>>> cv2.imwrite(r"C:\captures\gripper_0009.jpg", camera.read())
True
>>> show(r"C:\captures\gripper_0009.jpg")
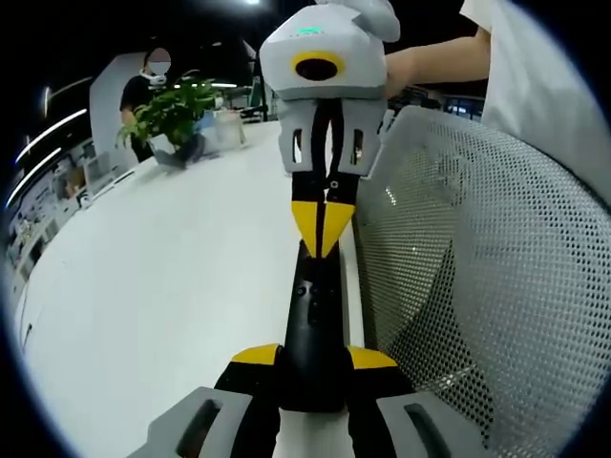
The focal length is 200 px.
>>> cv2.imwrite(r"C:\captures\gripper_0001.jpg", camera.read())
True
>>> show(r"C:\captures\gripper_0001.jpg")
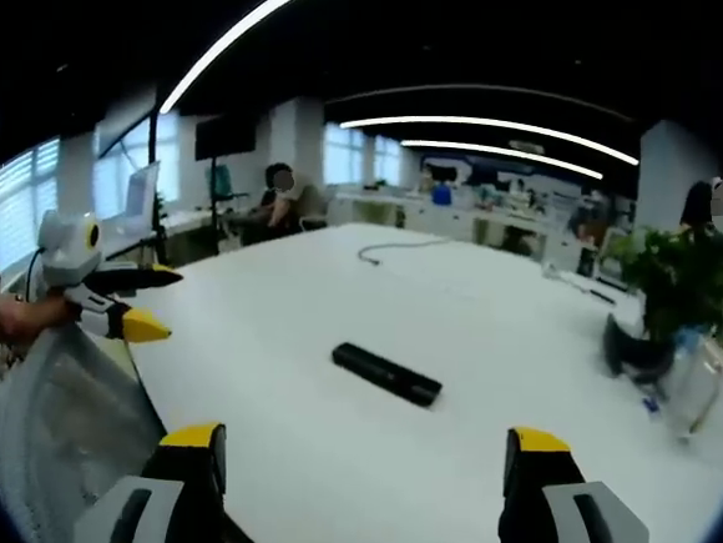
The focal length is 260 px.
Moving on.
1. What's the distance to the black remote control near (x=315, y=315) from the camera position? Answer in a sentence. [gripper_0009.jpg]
The distance between the lens and the black remote control near (x=315, y=315) is 4.9 inches.
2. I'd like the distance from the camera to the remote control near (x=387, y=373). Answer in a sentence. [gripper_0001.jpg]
In camera coordinates, the remote control near (x=387, y=373) has a depth of 11.8 inches.
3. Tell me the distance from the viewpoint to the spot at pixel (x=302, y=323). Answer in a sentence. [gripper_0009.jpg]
The distance between the lens and the spot at pixel (x=302, y=323) is 4.8 inches.
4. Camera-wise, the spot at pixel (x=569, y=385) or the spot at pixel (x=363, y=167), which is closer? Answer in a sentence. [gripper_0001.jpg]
Comparing the spot at pixel (x=569, y=385) with the spot at pixel (x=363, y=167), the nearer to the camera is the spot at pixel (x=569, y=385).
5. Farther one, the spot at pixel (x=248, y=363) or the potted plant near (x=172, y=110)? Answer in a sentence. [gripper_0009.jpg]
Comparing the spot at pixel (x=248, y=363) with the potted plant near (x=172, y=110), the object at greater depth is the potted plant near (x=172, y=110).
